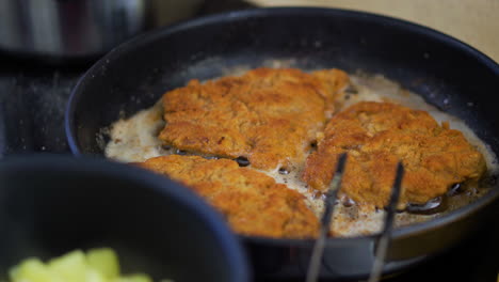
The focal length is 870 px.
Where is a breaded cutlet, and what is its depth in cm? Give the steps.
Position in the image: (253, 115)
Edges: (163, 128), (336, 103)
Size in pixels = √((336 - 163)² + (128 - 103)²) = 175 px
Physical size ≈ 12.0 cm
Depth = focal length · physical size / size in pixels = 870 · 12.0 / 175 = 59.7 cm
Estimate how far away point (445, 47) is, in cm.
63.4
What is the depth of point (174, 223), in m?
0.381
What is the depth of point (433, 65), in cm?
64.9
